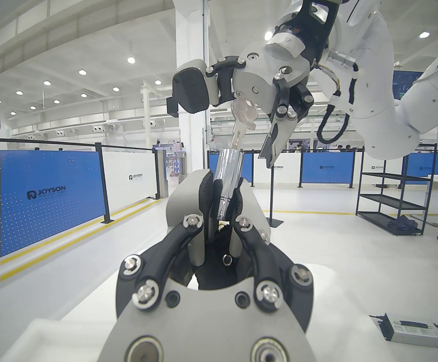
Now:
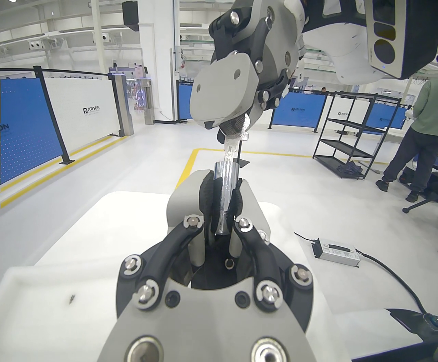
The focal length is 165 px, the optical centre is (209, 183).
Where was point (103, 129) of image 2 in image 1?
[143, 192]
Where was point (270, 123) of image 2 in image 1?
[299, 182]
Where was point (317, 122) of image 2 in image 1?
[351, 177]
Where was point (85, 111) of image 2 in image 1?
[130, 178]
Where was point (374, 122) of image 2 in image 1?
[414, 171]
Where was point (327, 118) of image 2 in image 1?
[362, 173]
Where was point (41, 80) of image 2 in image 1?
[99, 152]
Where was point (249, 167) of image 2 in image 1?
[284, 227]
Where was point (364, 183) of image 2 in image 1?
[424, 240]
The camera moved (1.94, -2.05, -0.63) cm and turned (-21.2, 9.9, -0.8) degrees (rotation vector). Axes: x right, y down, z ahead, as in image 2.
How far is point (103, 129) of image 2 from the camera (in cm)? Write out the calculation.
Match in image 1: (143, 192)
Lens distortion: small
With the camera's turn undone = (143, 192) rotated by (21.2, -9.9, 0.8) degrees = (102, 125)
Shift in y = 125 - 129 = -4 px, too small to triangulate
Depth ≈ 298.4 cm
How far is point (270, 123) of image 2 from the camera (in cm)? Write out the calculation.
Match in image 1: (299, 182)
Lens distortion: small
With the camera's turn undone = (299, 182) rotated by (21.2, -9.9, 0.8) degrees = (270, 121)
Shift in y = 121 - 123 = -2 px, too small to triangulate
Depth ≈ 484.2 cm
